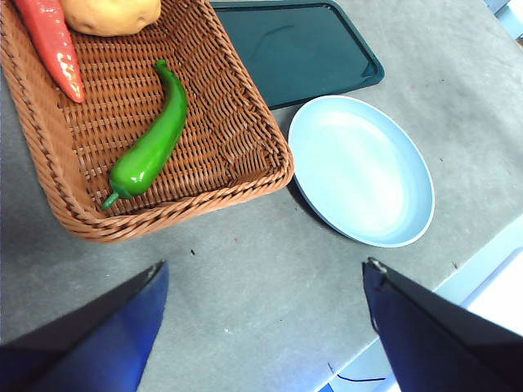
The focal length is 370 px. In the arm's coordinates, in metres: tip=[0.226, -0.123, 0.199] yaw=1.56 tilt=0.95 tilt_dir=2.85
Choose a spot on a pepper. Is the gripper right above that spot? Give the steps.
Pepper: pixel (151, 143)
Where the gripper would land: (177, 351)
Offset right in the image ~ -0.048 m
Offset up in the image ~ 0.150 m
Image right, in the arm's axes = (cos(yaw), sin(yaw)) = (cos(1.56), sin(1.56)) = (0.011, 1.000)
Image up, in the arm's axes = (-sin(yaw), cos(yaw)) = (-1.000, 0.011)
Move = offset right * image right + offset up * image up = -0.048 * (0.011, 1.000) + 0.150 * (-1.000, 0.011) = (-0.151, -0.046) m
Target = tip + move = (0.226, -0.123) + (-0.151, -0.046) = (0.075, -0.169) m
Distance to move = sqrt((-0.151)**2 + (-0.046)**2) = 0.158 m
Lined up (within 0.02 m)? 0.158 >= 0.02, so no
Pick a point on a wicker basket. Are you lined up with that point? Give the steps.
Wicker basket: pixel (245, 122)
Where the gripper would land: (177, 351)
Offset right in the image ~ 0.032 m
Offset up in the image ~ 0.199 m
Image right, in the arm's axes = (cos(yaw), sin(yaw)) = (cos(1.56), sin(1.56)) = (0.011, 1.000)
Image up, in the arm's axes = (-sin(yaw), cos(yaw)) = (-1.000, 0.011)
Move = offset right * image right + offset up * image up = 0.032 * (0.011, 1.000) + 0.199 * (-1.000, 0.011) = (-0.199, 0.034) m
Target = tip + move = (0.226, -0.123) + (-0.199, 0.034) = (0.027, -0.089) m
Distance to move = sqrt((-0.199)**2 + 0.034**2) = 0.202 m
Lined up (within 0.02 m)? 0.202 >= 0.02, so no
